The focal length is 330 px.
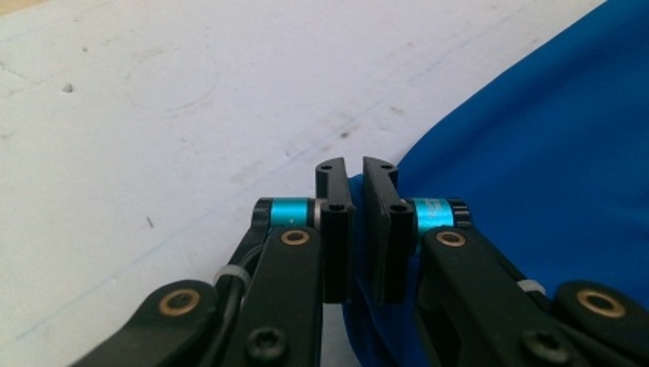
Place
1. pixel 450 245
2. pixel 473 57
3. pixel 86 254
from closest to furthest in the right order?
pixel 450 245 → pixel 86 254 → pixel 473 57

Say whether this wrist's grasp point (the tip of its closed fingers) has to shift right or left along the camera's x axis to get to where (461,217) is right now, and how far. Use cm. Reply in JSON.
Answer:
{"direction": "right", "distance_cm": 2.6}

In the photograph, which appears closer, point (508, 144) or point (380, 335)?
point (380, 335)

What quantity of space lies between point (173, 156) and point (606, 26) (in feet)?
0.772

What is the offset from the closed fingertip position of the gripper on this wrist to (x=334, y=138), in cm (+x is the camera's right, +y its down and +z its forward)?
(-0.5, -2.4, 5.1)

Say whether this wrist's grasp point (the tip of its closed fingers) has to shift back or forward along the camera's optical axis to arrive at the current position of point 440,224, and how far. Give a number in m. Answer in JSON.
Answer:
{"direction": "back", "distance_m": 0.026}

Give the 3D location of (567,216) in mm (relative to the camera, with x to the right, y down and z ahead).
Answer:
(97, 13, 132)

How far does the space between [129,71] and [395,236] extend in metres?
0.182

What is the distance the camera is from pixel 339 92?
0.589ft

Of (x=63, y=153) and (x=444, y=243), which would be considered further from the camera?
(x=63, y=153)

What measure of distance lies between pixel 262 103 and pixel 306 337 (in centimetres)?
14.5

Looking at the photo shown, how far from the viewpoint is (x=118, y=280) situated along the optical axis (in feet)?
0.412

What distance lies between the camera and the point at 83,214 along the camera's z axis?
0.140 metres

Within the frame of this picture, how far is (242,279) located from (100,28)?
0.220 metres

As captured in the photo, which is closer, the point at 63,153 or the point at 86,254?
the point at 86,254

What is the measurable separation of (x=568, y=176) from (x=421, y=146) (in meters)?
0.066

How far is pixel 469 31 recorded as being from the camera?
21.0 centimetres

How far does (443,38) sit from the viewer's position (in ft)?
0.673

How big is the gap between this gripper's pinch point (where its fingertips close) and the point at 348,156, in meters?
0.048

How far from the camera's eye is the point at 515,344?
0.047 metres

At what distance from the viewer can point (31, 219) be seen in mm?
138

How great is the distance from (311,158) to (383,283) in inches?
3.25

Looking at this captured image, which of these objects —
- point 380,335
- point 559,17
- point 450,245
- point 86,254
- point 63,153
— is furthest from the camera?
point 559,17

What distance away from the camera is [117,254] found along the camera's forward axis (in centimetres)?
13.1

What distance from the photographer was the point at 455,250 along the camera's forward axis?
0.070 m

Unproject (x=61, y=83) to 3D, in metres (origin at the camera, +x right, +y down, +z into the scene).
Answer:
(-0.144, -0.055, 0.181)

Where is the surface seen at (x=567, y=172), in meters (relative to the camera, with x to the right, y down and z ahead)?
(0.109, -0.005, 0.149)
